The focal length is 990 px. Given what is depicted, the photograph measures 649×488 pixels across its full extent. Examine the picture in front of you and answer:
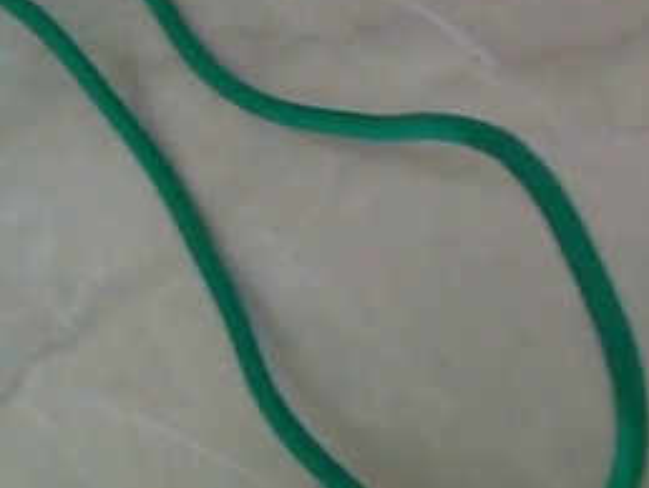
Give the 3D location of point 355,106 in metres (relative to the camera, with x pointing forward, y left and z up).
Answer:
(0.123, -0.004, 0.017)

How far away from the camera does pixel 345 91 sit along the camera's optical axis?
4.87 inches

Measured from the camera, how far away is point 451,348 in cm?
11.6

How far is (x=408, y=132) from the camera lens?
0.395ft

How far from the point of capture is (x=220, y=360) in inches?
4.96

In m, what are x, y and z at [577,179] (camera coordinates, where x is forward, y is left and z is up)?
(0.113, -0.030, 0.007)

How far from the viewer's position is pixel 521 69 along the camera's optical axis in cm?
11.6

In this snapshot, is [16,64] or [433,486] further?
[16,64]

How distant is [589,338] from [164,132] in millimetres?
60

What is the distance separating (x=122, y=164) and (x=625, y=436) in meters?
0.072

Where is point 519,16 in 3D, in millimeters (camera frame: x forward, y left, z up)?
(117, -24, 28)

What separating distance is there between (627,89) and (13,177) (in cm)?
8.2

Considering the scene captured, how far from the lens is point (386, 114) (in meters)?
0.121

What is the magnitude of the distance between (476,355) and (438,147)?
25 millimetres

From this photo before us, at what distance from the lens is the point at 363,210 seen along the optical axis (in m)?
0.121

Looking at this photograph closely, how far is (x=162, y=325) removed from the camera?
12.9cm

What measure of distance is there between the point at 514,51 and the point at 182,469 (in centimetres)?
6.5

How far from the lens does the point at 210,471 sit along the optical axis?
125 millimetres

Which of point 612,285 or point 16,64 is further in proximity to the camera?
point 16,64

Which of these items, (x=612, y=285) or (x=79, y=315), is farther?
(x=79, y=315)
